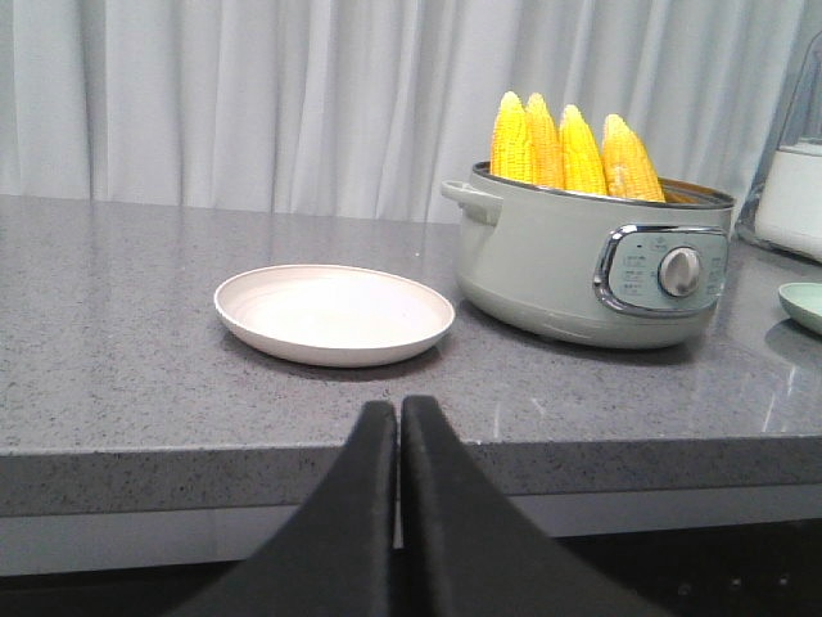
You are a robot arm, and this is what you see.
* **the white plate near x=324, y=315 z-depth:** 22 inches
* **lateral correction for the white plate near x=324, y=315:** left
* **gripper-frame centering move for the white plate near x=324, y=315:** 2 inches left, 6 inches down
